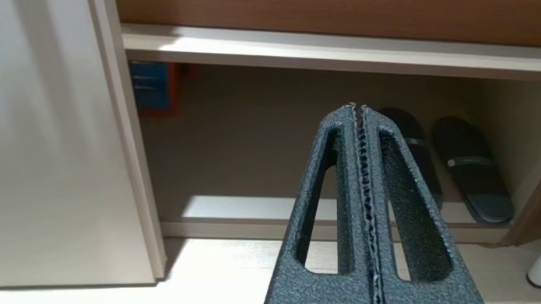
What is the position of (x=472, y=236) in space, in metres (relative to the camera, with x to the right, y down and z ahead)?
(0.395, 0.166, 0.947)

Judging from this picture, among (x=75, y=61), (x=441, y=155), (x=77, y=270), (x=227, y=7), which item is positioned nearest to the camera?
(x=75, y=61)

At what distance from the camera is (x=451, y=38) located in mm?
704

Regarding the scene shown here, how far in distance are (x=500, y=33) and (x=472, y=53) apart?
52 mm

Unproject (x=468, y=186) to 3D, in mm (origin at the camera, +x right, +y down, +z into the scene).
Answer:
(382, 68, 939)

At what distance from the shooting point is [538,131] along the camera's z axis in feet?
2.750

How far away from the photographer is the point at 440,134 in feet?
3.437

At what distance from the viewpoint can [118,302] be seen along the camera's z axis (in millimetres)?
869

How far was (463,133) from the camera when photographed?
1.032m

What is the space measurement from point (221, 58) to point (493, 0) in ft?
1.243

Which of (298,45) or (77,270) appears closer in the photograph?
(298,45)

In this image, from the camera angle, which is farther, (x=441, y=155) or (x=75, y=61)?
(x=441, y=155)

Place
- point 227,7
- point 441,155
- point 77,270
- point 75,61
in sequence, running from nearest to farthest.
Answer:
point 75,61, point 227,7, point 77,270, point 441,155

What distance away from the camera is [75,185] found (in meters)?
0.707

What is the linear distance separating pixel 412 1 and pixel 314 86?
522 millimetres

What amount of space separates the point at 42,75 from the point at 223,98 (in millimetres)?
582

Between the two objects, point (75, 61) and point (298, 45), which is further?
point (298, 45)

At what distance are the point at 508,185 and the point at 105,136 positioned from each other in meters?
0.738

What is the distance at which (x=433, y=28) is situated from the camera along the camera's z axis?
27.35 inches

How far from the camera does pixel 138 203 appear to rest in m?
0.742

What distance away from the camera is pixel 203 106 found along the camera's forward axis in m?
1.126

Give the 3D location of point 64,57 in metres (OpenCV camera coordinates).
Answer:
(-0.225, -0.104, 0.565)

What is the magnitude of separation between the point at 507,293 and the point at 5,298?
0.885m
